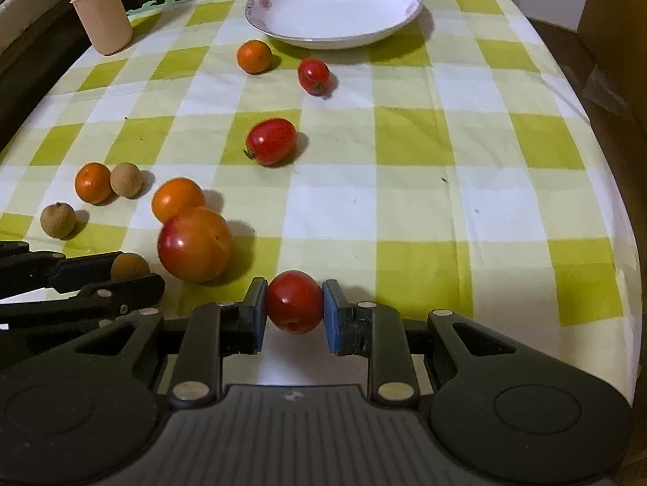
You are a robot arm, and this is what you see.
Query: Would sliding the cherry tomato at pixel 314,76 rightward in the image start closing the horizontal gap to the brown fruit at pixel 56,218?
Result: No
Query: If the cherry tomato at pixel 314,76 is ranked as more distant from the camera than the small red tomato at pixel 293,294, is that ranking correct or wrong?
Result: Correct
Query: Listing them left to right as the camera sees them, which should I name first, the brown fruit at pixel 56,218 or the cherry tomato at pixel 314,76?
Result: The brown fruit
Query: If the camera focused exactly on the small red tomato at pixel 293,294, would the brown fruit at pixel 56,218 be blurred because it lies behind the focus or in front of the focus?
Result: Behind the focus
